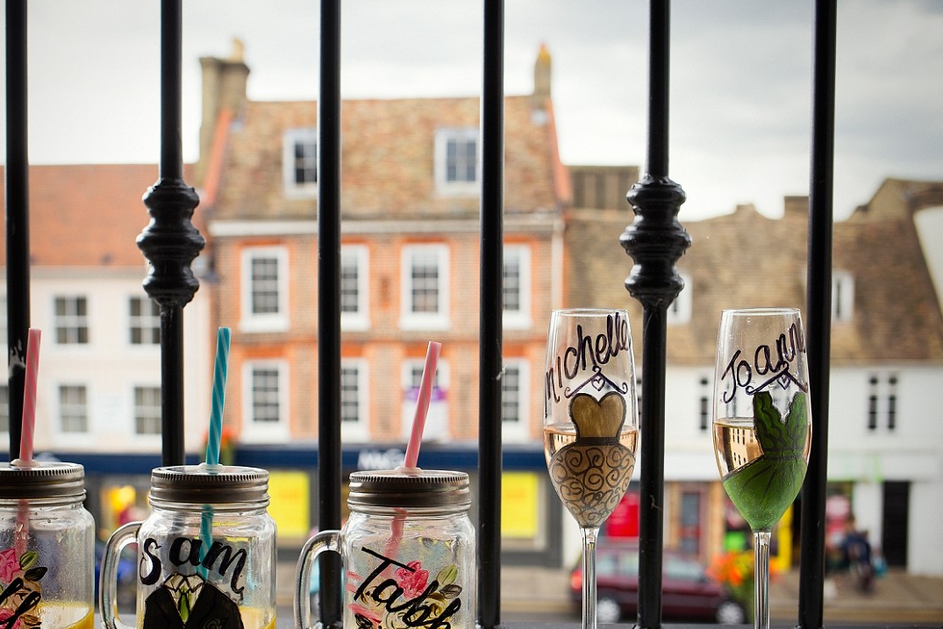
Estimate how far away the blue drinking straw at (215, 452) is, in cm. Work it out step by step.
Opposite edges: (224, 327), (202, 577)
Actual size ≈ 16.1 cm
Size in the image = √((224 − 202)² + (577 − 327)²) = 251 px
Focal length ≈ 890 px
Depth = focal length × actual size / size in the image = 890 × 16.1 / 251 = 57.1 cm
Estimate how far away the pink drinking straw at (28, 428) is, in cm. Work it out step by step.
Opposite edges: (31, 327), (17, 554)
Actual size ≈ 15.5 cm
Size in the image = √((31 − 17)² + (554 − 327)²) = 227 px
Depth = focal length × actual size / size in the image = 890 × 15.5 / 227 = 60.8 cm
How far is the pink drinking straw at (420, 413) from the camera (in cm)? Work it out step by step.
Opposite edges: (436, 341), (409, 469)
Actual size ≈ 8.2 cm
Size in the image = √((436 − 409)² + (469 − 341)²) = 131 px
Depth = focal length × actual size / size in the image = 890 × 8.2 / 131 = 55.7 cm
